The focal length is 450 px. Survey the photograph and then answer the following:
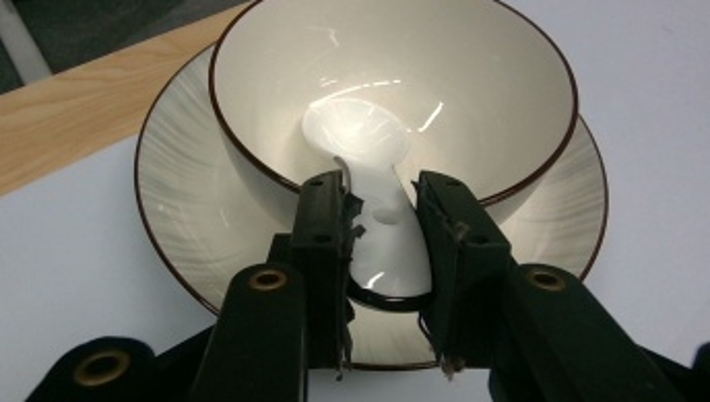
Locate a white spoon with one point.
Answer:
[370,170]

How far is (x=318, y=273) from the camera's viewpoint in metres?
0.076

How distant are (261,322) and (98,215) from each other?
6.12 inches

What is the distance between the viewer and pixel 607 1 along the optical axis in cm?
31.2

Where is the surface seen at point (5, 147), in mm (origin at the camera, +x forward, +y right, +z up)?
(226, -183, 28)

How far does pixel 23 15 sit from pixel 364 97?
5.122ft

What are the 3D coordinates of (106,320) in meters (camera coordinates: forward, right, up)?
(0.159, -0.090, -0.043)

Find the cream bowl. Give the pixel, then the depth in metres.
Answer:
(479, 73), 0.174 metres

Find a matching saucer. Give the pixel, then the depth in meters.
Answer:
(176, 186), 0.167 meters

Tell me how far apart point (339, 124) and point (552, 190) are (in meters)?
0.088

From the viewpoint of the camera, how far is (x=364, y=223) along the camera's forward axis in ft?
0.311

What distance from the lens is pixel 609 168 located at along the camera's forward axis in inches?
8.69

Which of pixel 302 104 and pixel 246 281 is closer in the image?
pixel 246 281

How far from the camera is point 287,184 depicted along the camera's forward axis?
9.5 centimetres

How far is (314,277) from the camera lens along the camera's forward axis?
76mm

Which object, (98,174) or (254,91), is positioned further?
(98,174)

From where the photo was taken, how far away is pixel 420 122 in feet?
0.635

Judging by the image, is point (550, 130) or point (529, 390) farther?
point (550, 130)

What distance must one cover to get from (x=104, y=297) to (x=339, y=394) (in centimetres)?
9.4

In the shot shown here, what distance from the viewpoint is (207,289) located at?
5.42 inches
